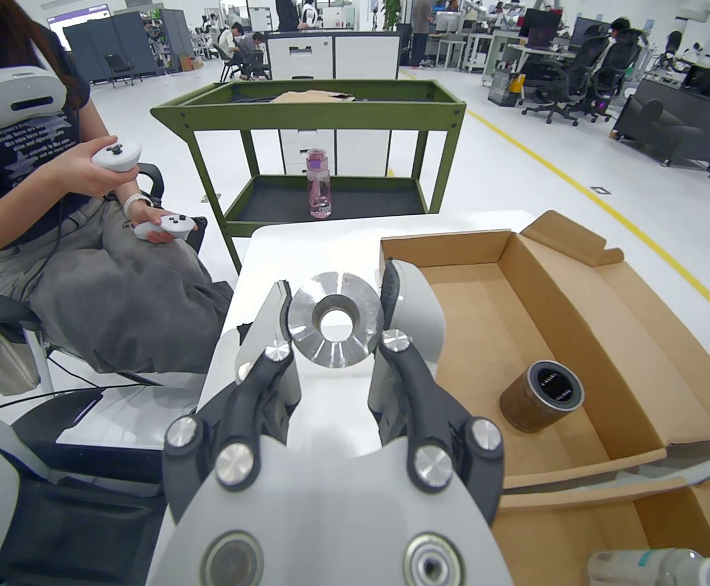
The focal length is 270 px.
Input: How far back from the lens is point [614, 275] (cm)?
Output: 43.9 cm.
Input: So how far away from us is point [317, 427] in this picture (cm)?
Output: It's 29.7 cm away.
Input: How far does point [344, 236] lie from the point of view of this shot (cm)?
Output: The depth is 53.3 cm.
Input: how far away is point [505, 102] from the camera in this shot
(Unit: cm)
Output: I'd say 358.0 cm.
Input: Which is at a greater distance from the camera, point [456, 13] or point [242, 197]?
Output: I think point [456, 13].
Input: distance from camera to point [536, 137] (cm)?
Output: About 266.8 cm.
